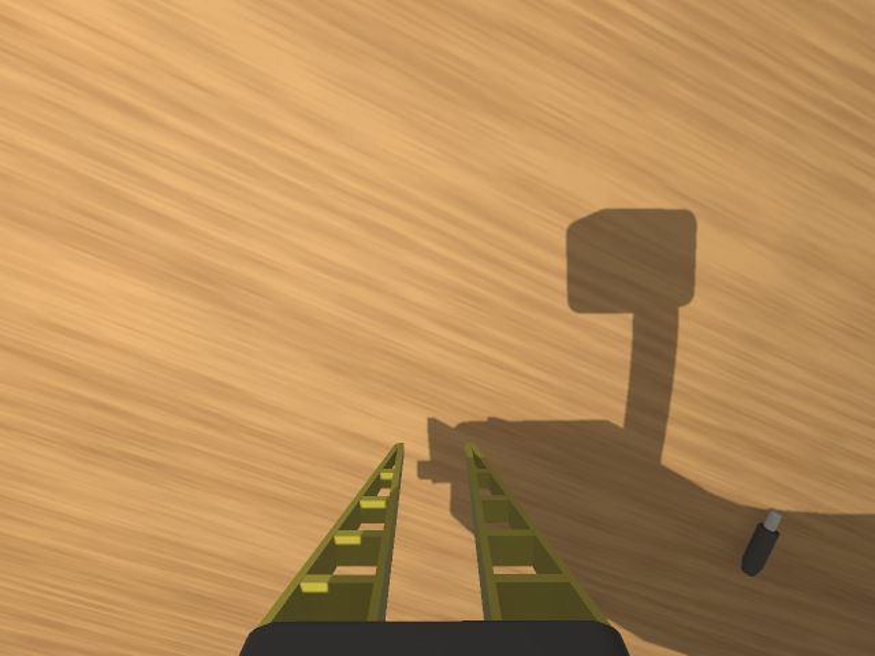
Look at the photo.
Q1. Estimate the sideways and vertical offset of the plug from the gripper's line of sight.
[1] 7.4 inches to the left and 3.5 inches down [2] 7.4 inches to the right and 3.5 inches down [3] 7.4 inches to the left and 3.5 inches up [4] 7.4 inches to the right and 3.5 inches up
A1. 2

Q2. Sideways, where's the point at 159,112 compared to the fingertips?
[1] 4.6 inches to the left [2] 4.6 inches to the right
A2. 1

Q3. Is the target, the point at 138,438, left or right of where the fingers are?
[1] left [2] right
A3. 1

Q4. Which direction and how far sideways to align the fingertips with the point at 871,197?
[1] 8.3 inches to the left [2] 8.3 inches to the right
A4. 2

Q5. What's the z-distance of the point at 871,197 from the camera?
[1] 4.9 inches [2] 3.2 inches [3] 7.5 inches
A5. 3

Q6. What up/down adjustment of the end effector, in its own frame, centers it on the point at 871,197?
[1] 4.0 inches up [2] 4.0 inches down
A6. 1

